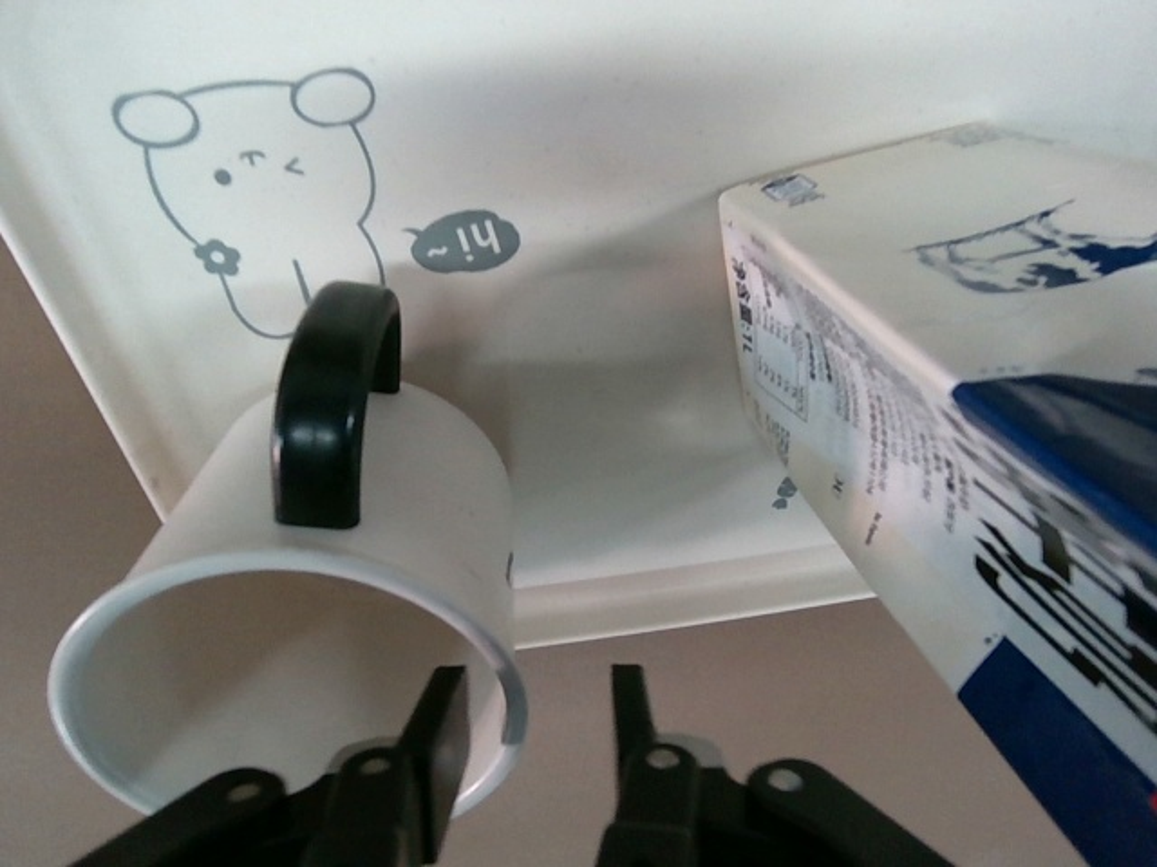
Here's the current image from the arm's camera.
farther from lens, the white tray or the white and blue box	the white tray
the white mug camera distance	12.5 centimetres
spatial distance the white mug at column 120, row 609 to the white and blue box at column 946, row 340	14.7 centimetres
